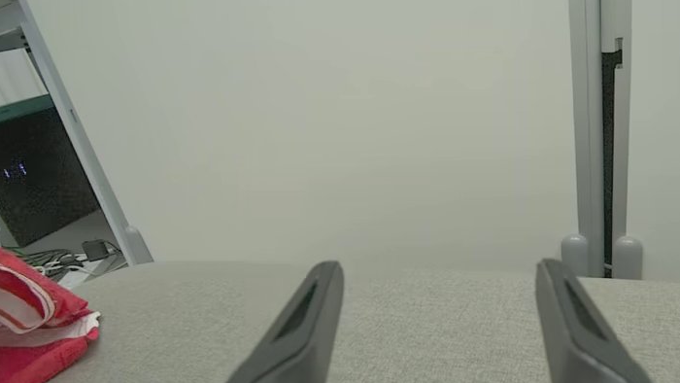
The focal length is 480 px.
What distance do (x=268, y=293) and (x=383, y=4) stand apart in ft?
1.424

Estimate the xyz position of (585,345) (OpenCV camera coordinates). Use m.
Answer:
(0.041, 0.026, 0.073)

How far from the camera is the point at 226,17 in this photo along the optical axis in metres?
0.819

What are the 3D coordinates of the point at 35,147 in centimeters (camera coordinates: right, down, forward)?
(-110.9, -15.7, 199.5)

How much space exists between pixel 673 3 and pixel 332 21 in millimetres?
447

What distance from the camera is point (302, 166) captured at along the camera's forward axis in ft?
2.807

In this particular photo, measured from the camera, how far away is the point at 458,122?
0.676 m

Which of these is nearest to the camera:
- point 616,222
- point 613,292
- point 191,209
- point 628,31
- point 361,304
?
point 613,292

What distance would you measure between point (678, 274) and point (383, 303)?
47.2cm

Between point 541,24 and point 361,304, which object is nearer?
point 361,304

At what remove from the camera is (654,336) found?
0.257 meters

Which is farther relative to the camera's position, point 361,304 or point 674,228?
point 674,228

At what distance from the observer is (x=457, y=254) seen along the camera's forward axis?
758 millimetres

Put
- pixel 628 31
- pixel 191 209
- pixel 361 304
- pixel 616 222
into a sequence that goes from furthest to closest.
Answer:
1. pixel 191 209
2. pixel 616 222
3. pixel 628 31
4. pixel 361 304

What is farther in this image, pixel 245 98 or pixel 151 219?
pixel 151 219

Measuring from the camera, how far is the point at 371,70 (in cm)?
72.1

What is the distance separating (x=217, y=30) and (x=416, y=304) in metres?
0.641

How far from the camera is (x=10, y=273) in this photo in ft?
1.296

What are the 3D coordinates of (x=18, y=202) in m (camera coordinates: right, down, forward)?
(-1.131, 0.046, 1.919)

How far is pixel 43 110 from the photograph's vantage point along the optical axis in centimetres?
201.5

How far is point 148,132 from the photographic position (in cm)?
102.0

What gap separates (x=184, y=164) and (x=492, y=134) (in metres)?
0.618

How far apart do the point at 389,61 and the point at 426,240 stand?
286 mm
